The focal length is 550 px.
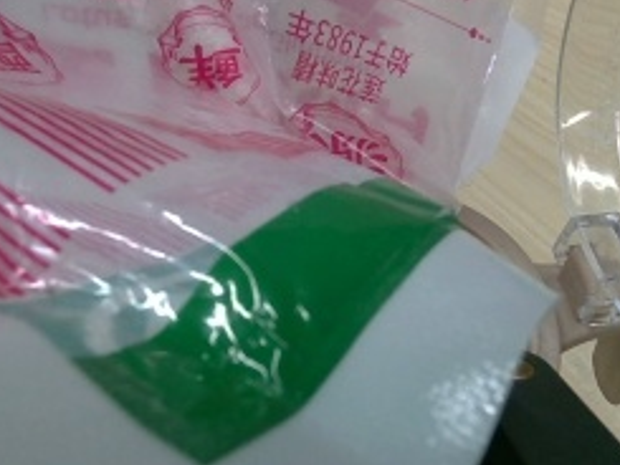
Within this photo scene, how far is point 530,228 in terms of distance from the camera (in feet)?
0.769

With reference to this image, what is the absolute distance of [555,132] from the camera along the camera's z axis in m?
0.262

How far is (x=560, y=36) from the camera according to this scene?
30.0cm

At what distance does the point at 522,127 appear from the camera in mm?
267

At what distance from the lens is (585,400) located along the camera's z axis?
0.620ft

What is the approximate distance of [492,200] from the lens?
0.246 metres
